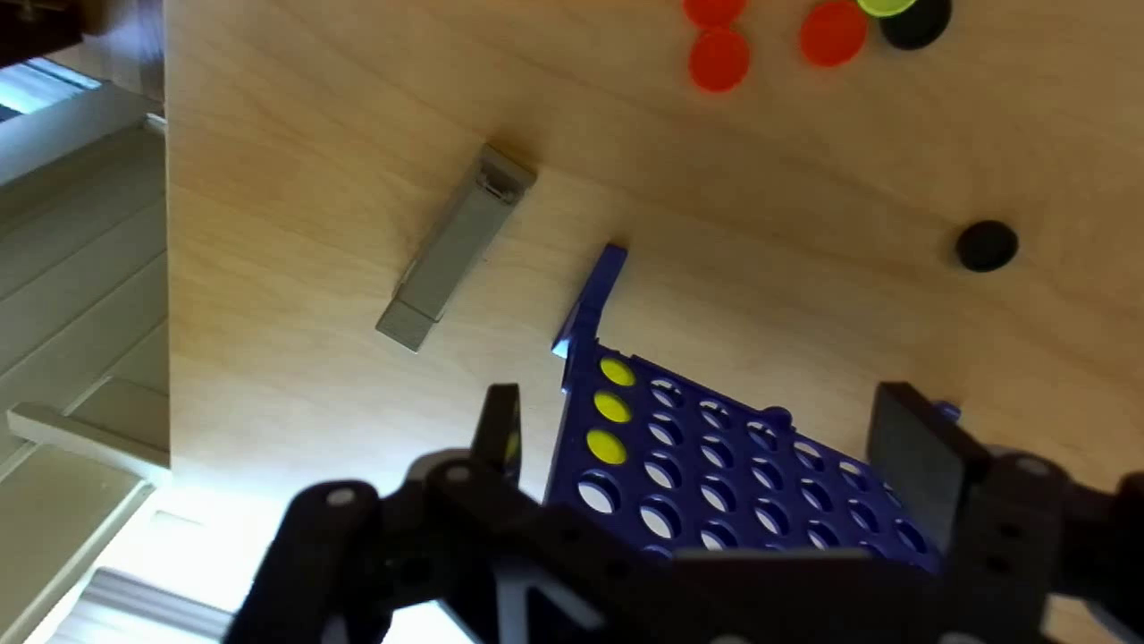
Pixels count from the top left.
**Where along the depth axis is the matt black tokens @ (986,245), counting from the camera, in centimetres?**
About 38.5 centimetres

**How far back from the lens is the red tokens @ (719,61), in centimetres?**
About 34.9 centimetres

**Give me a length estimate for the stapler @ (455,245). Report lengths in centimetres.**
About 13.5 centimetres

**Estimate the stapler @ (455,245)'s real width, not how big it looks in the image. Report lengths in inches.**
About 1.3 inches

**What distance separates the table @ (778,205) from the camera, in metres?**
About 0.395 metres

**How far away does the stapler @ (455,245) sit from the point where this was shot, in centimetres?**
About 39.4 centimetres

